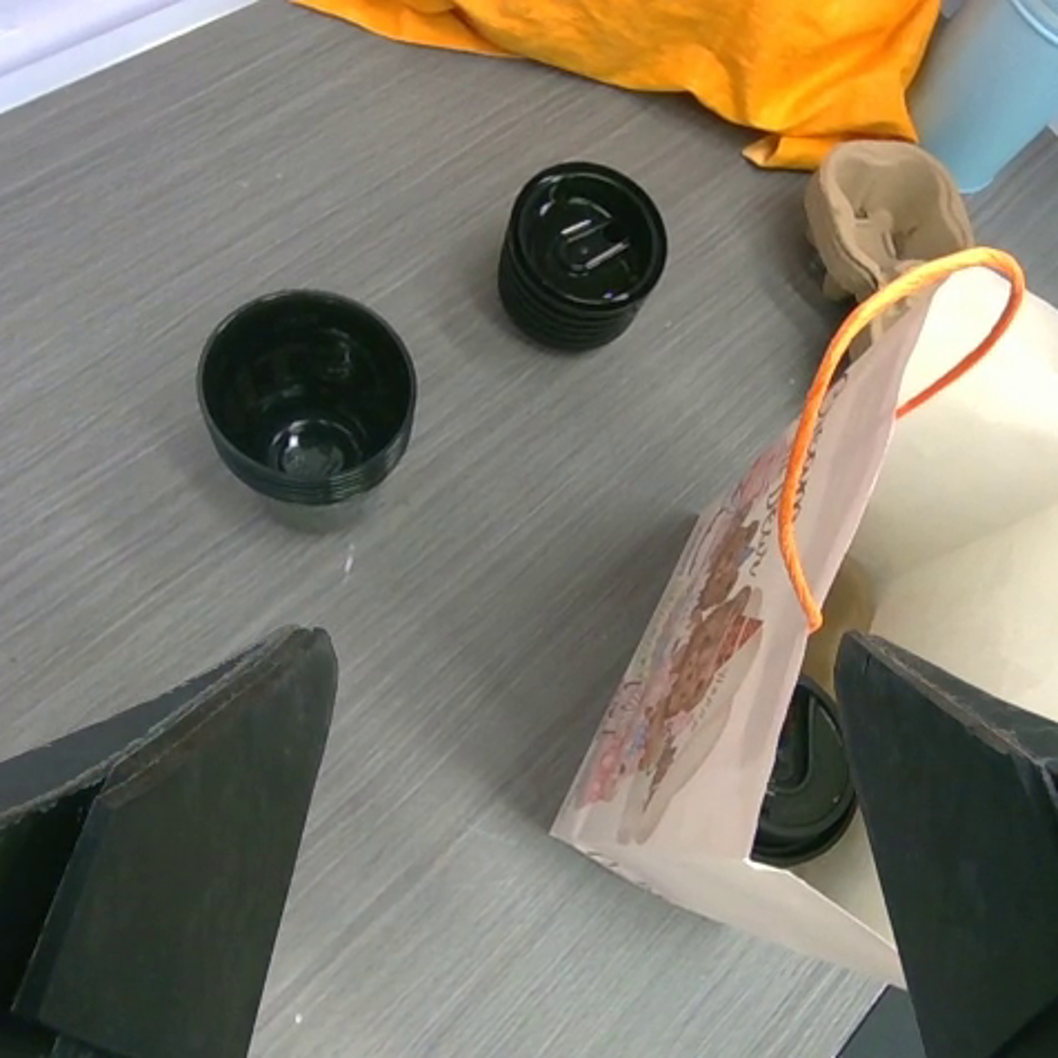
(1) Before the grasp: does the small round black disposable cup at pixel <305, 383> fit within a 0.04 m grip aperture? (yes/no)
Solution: no
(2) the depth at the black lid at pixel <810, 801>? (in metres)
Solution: 0.369 m
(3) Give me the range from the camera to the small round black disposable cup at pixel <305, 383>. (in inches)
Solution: 16.7 in
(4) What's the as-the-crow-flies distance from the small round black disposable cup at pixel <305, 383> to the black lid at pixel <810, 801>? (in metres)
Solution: 0.304 m
